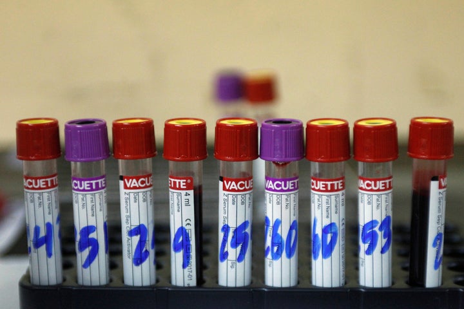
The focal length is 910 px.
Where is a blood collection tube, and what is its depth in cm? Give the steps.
Pixel: (428, 197)
Edge pixels: (426, 287), (432, 117)
Size in the image = √((432 - 426)² + (287 - 117)²) = 170 px
True size ≈ 6.3 cm
Distance = focal length × true size / size in the image = 910 × 6.3 / 170 = 33.7 cm
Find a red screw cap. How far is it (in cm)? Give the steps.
Pixel: (431, 138)
Edge pixels: (409, 137), (453, 139)
Size in the image = √((453 - 409)² + (139 - 137)²) = 44 px
True size ≈ 1.6 cm
Distance = focal length × true size / size in the image = 910 × 1.6 / 44 = 33.1 cm
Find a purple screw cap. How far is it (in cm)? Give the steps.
Pixel: (86, 140)
Edge pixels: (64, 141), (107, 140)
Size in the image = √((107 - 64)² + (141 - 140)²) = 43 px
True size ≈ 1.6 cm
Distance = focal length × true size / size in the image = 910 × 1.6 / 43 = 33.9 cm
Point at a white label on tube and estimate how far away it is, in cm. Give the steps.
Pixel: (137, 229)
Edge pixels: (135, 176), (140, 284)
Size in the image = √((140 - 135)² + (284 - 176)²) = 108 px
True size ≈ 4.1 cm
Distance = focal length × true size / size in the image = 910 × 4.1 / 108 = 34.5 cm
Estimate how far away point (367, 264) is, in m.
0.341
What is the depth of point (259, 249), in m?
0.389
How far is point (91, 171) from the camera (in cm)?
34.8
